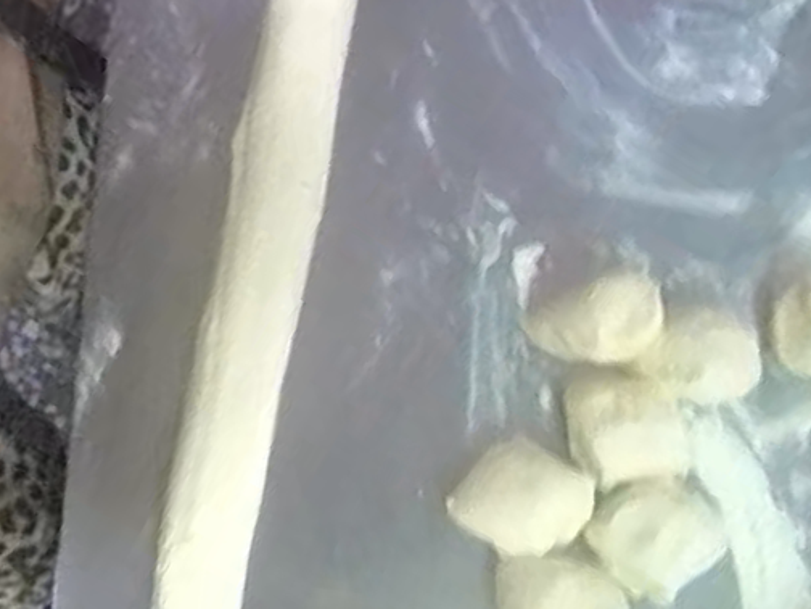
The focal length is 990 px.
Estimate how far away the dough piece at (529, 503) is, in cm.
43.3
